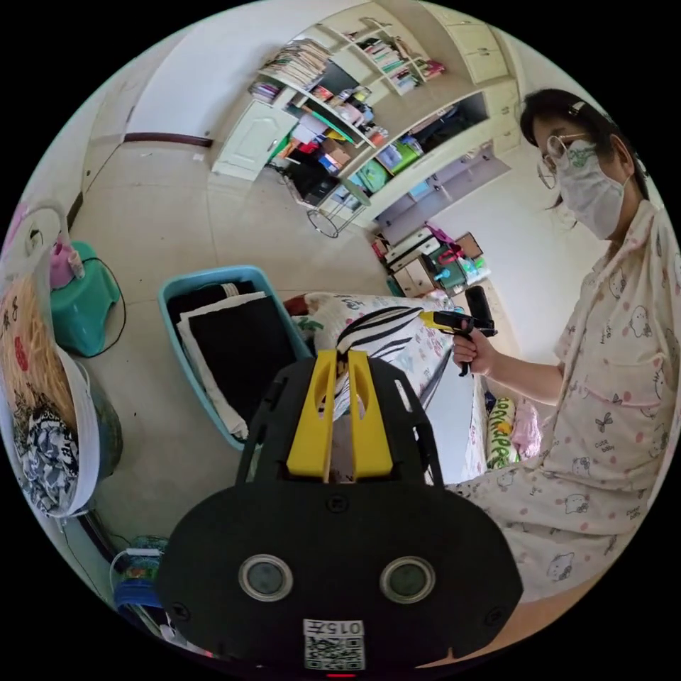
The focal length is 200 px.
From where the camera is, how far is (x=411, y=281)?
5.935ft

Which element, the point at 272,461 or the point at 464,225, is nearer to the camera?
the point at 272,461

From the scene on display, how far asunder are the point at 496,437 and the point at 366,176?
2.536 metres

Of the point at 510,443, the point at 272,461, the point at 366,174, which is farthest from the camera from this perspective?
the point at 366,174

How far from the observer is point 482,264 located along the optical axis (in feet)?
5.522

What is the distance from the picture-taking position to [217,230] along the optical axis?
2.543 feet

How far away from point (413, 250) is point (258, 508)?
217.8 cm

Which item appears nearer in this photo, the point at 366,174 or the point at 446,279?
the point at 366,174

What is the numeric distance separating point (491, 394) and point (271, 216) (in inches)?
102.77

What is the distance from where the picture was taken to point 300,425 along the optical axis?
0.075 metres

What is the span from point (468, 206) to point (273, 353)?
2.422m

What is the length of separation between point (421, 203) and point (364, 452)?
256.0 cm

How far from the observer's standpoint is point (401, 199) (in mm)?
1861

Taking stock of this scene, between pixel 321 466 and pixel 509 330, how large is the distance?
2.408 meters

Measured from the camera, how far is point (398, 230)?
202.2 centimetres

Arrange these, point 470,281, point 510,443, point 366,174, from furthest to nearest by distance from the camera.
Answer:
1. point 470,281
2. point 366,174
3. point 510,443

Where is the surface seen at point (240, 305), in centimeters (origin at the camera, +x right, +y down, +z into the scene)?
(-20.8, -8.2, 36.6)

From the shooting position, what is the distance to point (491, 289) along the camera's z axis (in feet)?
5.610

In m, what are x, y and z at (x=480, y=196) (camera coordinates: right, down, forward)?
(1.467, -1.605, 1.451)

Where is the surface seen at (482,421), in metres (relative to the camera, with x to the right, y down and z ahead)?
(1.134, 0.618, 1.329)

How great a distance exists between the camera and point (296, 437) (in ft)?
0.229

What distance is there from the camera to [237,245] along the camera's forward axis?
0.836 meters

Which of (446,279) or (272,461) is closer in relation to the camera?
(272,461)
